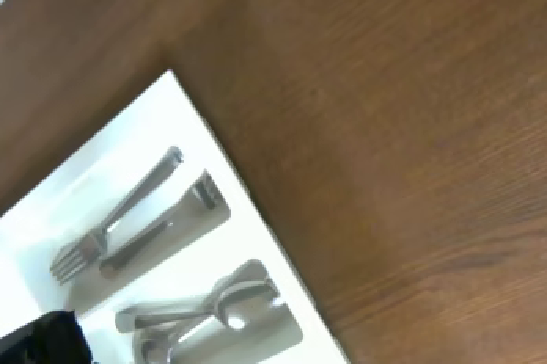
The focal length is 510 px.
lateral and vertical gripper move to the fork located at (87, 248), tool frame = 22.4 cm to the left, 21.1 cm down
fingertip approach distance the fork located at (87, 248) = 32.4 cm
